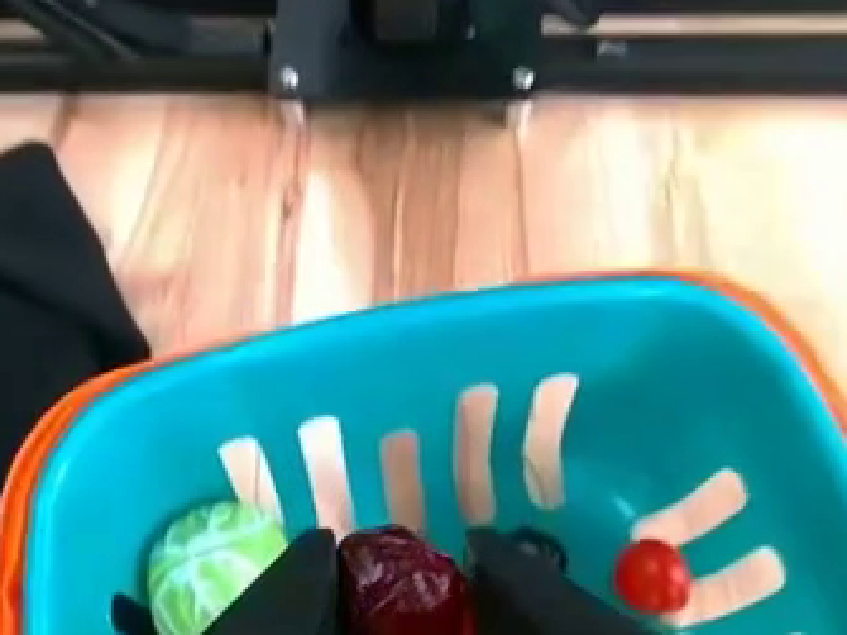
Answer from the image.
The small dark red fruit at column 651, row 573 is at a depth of 27 cm.
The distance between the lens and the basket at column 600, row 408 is 28 cm.
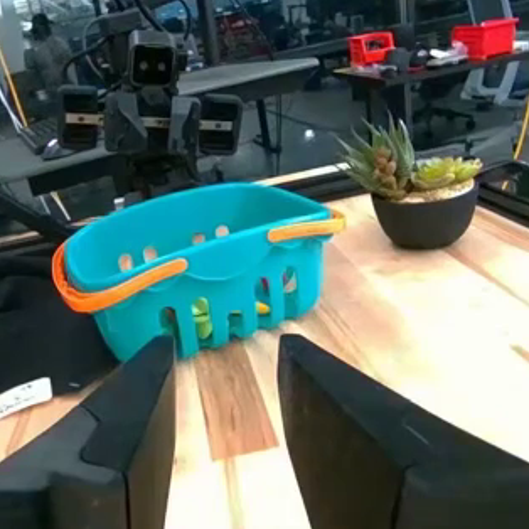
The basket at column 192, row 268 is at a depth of 40 cm.
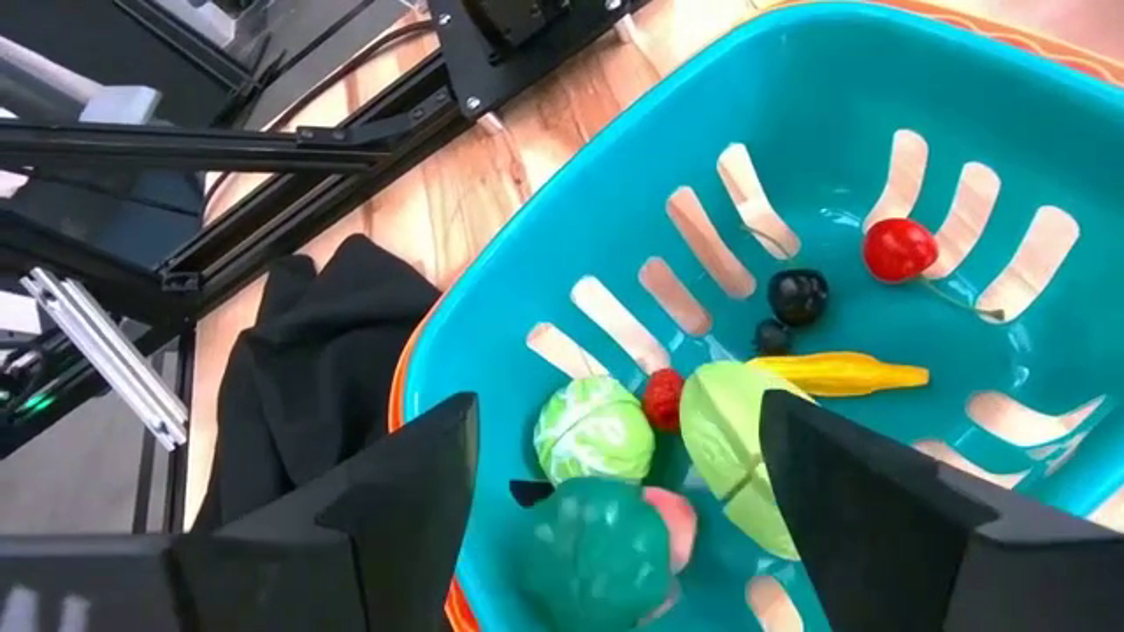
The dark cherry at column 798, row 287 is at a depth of 23 cm.
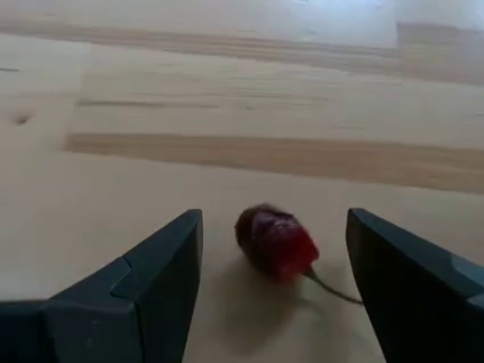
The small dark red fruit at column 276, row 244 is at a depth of 10 cm.
